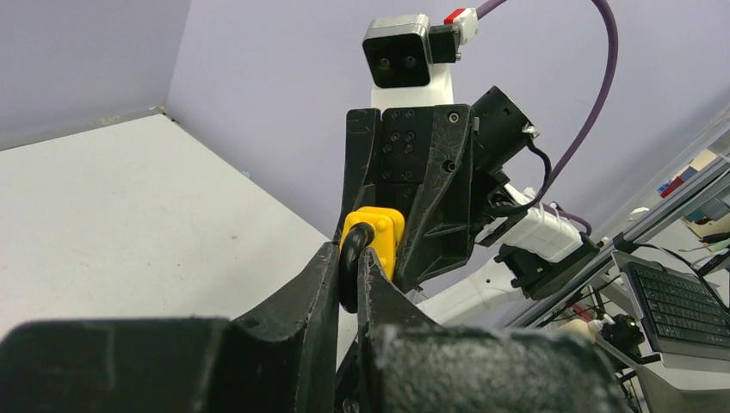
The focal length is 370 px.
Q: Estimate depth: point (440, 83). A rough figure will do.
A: 0.25 metres
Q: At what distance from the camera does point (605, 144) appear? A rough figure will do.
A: 0.69 metres
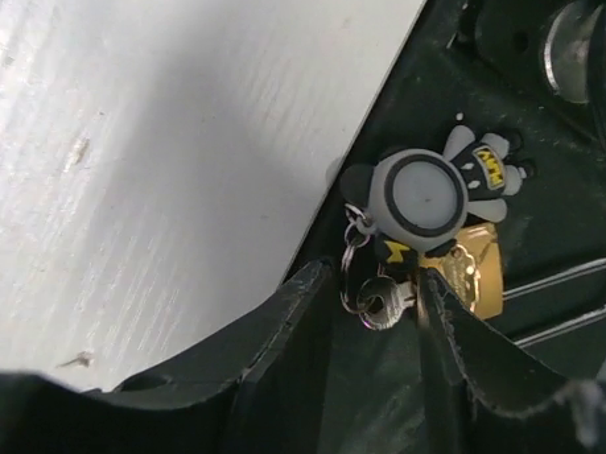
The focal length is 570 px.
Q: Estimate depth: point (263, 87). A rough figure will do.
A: 0.14 metres
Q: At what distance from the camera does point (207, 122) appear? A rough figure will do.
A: 0.14 metres
